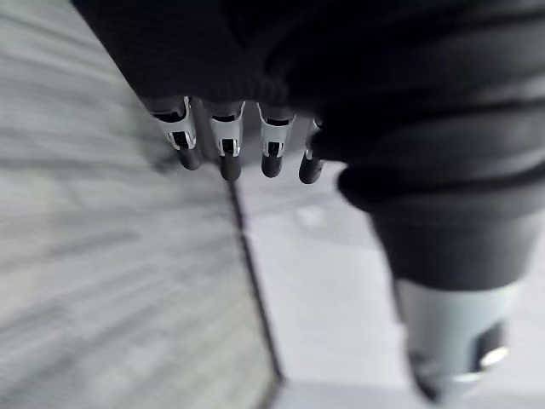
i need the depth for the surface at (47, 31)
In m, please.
That's 0.646 m.
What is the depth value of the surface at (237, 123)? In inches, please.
4.5 in.
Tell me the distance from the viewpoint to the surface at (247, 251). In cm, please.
About 121.4 cm.
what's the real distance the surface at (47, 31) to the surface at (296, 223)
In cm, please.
Roughly 94.3 cm in a straight line.
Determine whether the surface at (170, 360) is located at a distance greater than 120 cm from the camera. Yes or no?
no
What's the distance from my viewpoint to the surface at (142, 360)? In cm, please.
It's 69.8 cm away.
